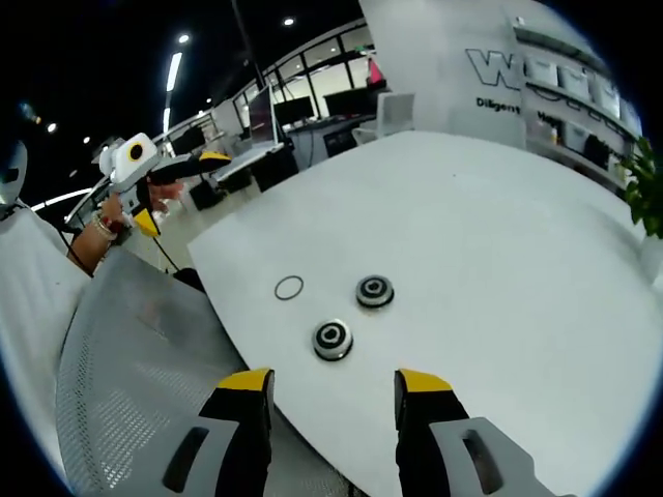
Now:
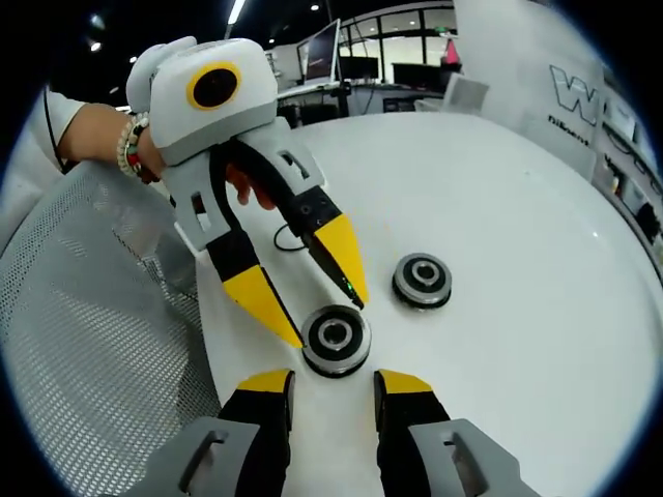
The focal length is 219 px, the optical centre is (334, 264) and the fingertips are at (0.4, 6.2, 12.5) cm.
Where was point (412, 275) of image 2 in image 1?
[365, 290]
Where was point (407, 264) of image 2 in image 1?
[362, 284]
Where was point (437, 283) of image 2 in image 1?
[382, 290]
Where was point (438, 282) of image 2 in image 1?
[383, 289]
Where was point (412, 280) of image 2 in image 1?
[366, 293]
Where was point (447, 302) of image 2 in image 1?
[393, 299]
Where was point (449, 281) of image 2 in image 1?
[390, 287]
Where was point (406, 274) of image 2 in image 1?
[362, 291]
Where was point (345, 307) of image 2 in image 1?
[332, 321]
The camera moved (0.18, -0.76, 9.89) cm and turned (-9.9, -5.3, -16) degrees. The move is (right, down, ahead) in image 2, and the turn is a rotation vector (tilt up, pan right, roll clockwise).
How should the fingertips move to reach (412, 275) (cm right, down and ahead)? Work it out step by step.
Match in image 1: (365, 290)
Lens distortion: too large to triangulate
Depth ≈ 14.0 cm
Right of the camera ≈ 5.3 cm
Down from the camera ≈ 0.8 cm
Offset = (right, down, depth) - fingertips = (5.3, 0.8, 14.0) - (0.4, 6.2, 12.5) = (4.9, -5.4, 1.5) cm
Would closing now pinch that exact spot? no
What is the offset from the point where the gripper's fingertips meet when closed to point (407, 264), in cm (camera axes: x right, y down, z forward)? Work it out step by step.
Match in image 1: (362, 284)
Lens distortion: too large to triangulate
Depth ≈ 14.9 cm
Right of the camera ≈ 5.2 cm
Down from the camera ≈ 0.0 cm
Offset = (right, down, depth) - fingertips = (5.2, 0.0, 14.9) - (0.4, 6.2, 12.5) = (4.8, -6.2, 2.4) cm
Would closing now pinch that exact spot? no
